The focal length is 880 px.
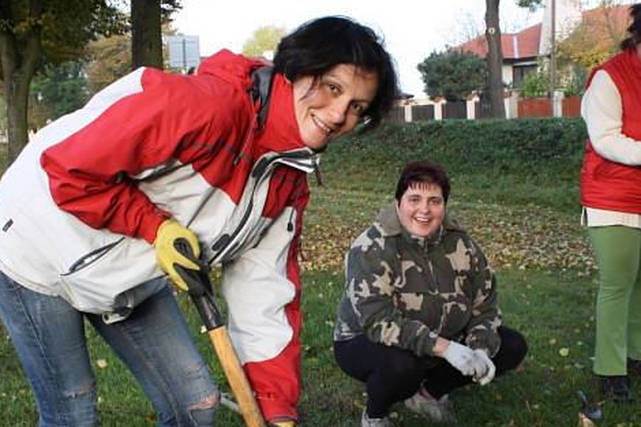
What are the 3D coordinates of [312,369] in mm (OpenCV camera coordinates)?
(-49, 1024, 5753)

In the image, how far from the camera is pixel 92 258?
2562 mm

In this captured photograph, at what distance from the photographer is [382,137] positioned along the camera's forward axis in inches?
928

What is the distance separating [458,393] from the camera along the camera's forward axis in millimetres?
5070

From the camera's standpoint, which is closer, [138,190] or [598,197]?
[138,190]

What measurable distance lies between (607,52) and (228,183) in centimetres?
3822

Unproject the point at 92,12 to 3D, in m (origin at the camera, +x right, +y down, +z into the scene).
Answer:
(-5.42, -4.75, 21.23)

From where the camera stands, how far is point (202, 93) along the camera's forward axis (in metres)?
2.48

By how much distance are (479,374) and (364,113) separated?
177 cm

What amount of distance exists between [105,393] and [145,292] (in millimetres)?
2800

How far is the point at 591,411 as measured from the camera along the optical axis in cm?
452

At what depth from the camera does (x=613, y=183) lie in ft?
15.4

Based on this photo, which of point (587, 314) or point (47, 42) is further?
point (47, 42)

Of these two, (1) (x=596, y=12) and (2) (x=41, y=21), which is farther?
(1) (x=596, y=12)

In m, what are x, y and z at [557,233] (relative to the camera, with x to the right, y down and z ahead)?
(3.34, 0.29, 12.34)

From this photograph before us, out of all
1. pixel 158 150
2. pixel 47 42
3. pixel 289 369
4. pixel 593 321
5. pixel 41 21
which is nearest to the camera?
pixel 158 150

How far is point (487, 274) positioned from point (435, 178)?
61 cm

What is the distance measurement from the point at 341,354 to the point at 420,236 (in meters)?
0.73

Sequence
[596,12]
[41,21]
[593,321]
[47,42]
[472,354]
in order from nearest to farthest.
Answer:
1. [472,354]
2. [593,321]
3. [41,21]
4. [47,42]
5. [596,12]

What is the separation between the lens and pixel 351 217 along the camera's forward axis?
1504 cm

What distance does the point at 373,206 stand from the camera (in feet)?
55.5

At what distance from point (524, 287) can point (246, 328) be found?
6.01 m

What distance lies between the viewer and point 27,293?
2683 mm
